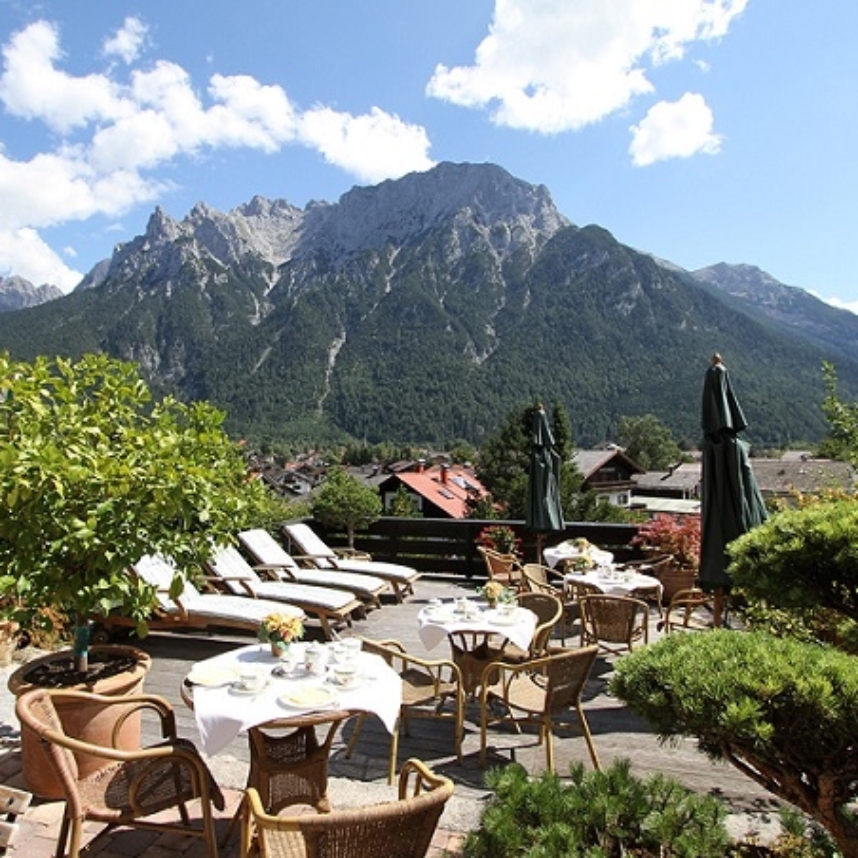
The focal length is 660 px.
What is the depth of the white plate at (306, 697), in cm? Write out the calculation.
Edges: (278, 698), (334, 697)
Physical size ≈ 24.8 cm
Size in the image = sqrt((334 - 278)^2 + (698 - 697)^2) = 56 px
Depth = focal length * physical size / size in the image = 660 * 24.8 / 56 = 292.3 cm
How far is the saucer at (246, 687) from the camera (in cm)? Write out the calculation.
Edges: (229, 686), (268, 686)
Physical size ≈ 17.6 cm
Size in the image = 268 - 229 = 39 px
Depth = focal length * physical size / size in the image = 660 * 17.6 / 39 = 297.8 cm
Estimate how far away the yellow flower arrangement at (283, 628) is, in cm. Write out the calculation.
Edges: (259, 626), (304, 632)
Physical size ≈ 23.6 cm
Size in the image = sqrt((304 - 259)^2 + (632 - 626)^2) = 45 px
Depth = focal length * physical size / size in the image = 660 * 23.6 / 45 = 346.1 cm
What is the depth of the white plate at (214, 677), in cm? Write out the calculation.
Edges: (186, 678), (236, 678)
Physical size ≈ 24.0 cm
Size in the image = 236 - 186 = 50 px
Depth = focal length * physical size / size in the image = 660 * 24.0 / 50 = 316.8 cm
